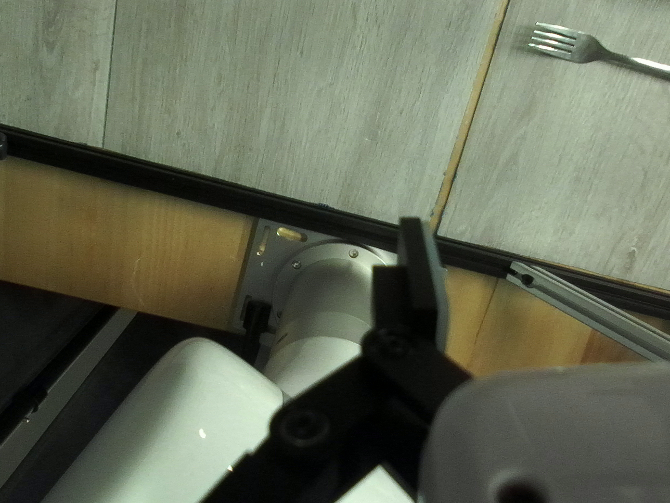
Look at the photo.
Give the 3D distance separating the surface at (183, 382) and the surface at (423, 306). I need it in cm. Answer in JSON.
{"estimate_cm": 18.8}
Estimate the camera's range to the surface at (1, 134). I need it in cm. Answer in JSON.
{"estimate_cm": 49.7}
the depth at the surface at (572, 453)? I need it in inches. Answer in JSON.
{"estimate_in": 2.7}
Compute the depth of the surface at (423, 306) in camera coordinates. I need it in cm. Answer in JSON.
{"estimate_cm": 11.0}
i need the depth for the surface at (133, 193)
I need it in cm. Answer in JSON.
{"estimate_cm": 53.1}
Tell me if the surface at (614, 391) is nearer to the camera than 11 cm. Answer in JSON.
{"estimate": true}
